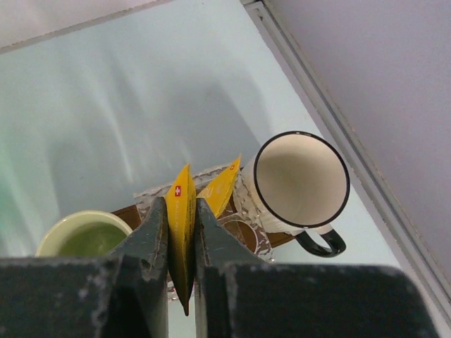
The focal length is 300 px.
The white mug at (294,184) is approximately 0.09 m in width.
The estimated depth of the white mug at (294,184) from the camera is 0.30 m.
